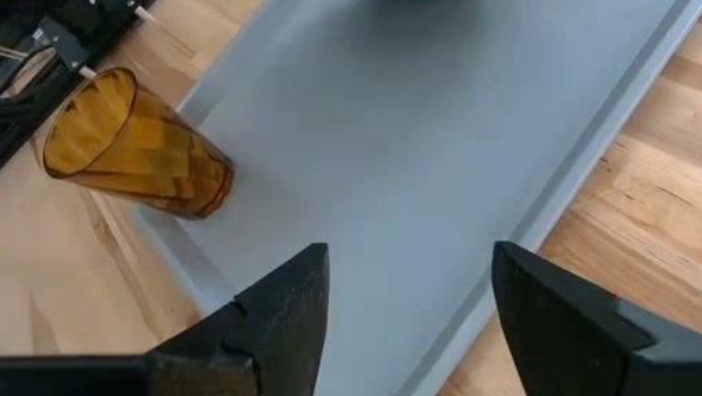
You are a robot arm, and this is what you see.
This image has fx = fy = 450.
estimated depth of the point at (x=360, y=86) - 37.0cm
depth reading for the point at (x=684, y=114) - 24.7cm
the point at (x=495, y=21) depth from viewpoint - 33.3cm
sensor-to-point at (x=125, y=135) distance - 30.4cm
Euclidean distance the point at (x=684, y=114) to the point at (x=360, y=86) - 22.7cm
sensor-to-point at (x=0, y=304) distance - 48.1cm
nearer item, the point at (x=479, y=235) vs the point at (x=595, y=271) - the point at (x=595, y=271)
